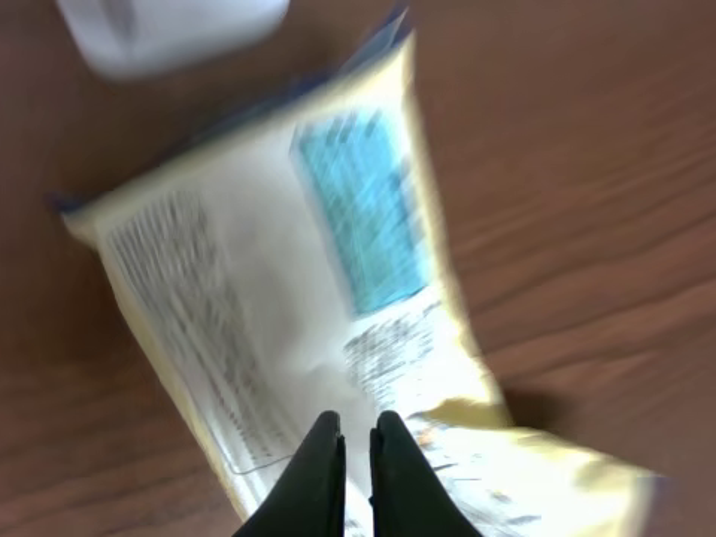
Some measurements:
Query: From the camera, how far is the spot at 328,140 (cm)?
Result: 15 cm
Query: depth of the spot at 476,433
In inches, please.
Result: 7 in
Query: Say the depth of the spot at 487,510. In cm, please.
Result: 17 cm
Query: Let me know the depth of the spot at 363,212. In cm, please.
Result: 16 cm
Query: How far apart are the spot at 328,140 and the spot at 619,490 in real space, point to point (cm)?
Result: 17 cm
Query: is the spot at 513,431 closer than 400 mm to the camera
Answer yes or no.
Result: yes
